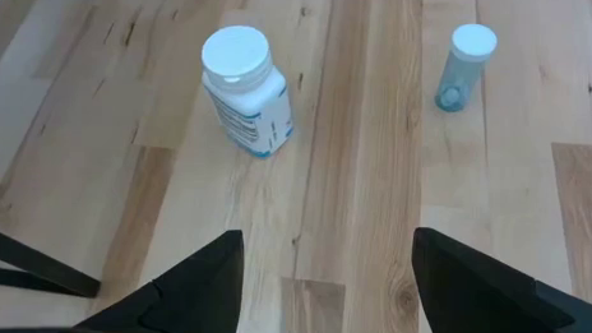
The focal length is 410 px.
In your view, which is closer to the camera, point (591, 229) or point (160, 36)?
point (591, 229)

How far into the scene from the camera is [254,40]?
24.0cm

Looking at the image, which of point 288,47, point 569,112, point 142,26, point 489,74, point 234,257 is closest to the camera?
point 234,257

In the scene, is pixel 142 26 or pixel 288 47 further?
pixel 142 26

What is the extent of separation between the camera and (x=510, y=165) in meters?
0.281

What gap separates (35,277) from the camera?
0.265m

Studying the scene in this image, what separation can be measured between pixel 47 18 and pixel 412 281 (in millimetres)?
396

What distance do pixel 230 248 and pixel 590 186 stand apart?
0.272 metres

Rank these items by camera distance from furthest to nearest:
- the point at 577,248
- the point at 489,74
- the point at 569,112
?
the point at 489,74, the point at 569,112, the point at 577,248

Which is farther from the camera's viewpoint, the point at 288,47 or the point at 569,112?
the point at 288,47

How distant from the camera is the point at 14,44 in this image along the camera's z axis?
37.4cm

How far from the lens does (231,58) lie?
0.769 feet

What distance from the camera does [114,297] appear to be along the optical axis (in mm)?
256

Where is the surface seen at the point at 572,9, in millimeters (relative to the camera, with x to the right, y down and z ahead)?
(227, -129, 343)

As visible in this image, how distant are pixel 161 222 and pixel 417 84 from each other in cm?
21.4

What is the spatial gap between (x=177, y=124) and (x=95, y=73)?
0.324ft

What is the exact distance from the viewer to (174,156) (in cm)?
30.4

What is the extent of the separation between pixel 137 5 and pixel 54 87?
0.109 meters

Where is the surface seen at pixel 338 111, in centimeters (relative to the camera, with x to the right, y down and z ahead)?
(3.2, -4.1, 31.3)

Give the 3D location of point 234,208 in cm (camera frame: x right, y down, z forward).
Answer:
(-4.2, 2.9, 28.1)

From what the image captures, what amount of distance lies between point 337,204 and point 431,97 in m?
0.113

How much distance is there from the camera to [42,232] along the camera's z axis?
11.08 inches

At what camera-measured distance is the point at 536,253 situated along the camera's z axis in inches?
9.88
